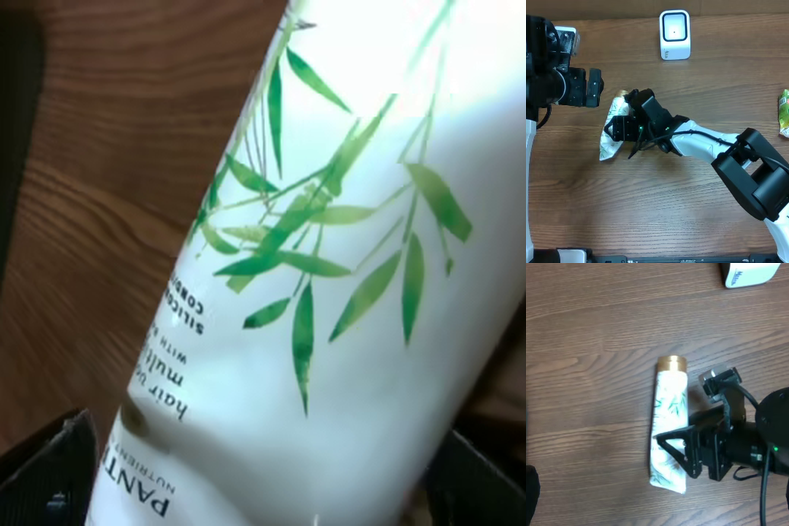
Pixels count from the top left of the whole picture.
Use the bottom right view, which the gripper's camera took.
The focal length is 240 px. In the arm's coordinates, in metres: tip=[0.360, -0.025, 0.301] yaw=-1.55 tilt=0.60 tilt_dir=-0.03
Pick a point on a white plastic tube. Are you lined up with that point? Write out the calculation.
White plastic tube: at (668, 409)
Going straight down, the gripper lands at: (651, 441)
Gap right in the picture ~ 0.025 m
Gap up in the picture ~ 0.050 m
Picture right, in the arm's axes = (cos(yaw), sin(yaw)) = (cos(-1.55), sin(-1.55)) = (0.021, -1.000)
Picture up, in the arm's axes = (-sin(yaw), cos(yaw)) = (1.000, 0.021)
Move = gap right * picture right + gap up * picture up = 0.025 * (0.021, -1.000) + 0.050 * (1.000, 0.021) = (0.051, -0.024) m
New position = tip + move = (0.360, -0.025) + (0.051, -0.024) = (0.411, -0.049) m
Distance to move = sqrt(0.051**2 + (-0.024)**2) = 0.056 m
Lined up (within 0.02 m)? 0.056 >= 0.02, so no
